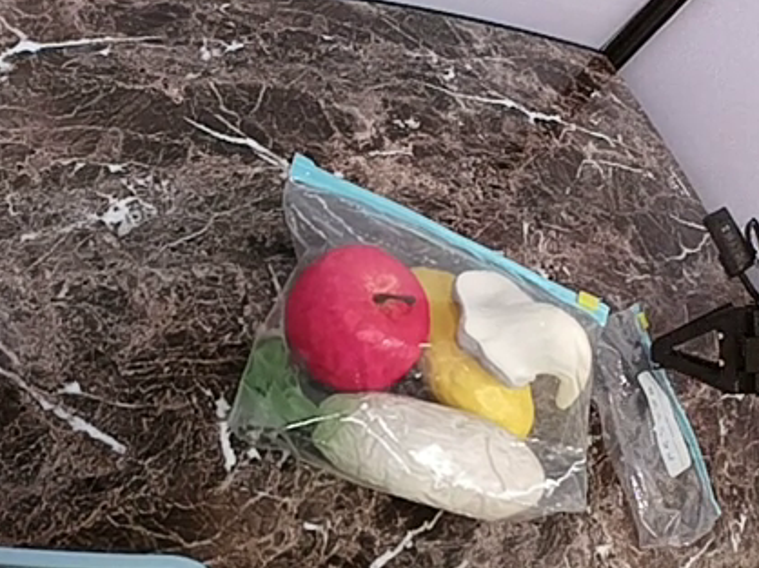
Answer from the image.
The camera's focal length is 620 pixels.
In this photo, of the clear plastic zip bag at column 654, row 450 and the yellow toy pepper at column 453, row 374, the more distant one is the clear plastic zip bag.
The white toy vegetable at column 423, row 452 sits 29.4 centimetres from the camera.
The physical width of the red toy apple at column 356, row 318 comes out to 7.3 centimetres.
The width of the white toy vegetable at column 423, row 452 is 4.9 centimetres.
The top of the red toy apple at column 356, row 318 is 6.7 centimetres above the table.
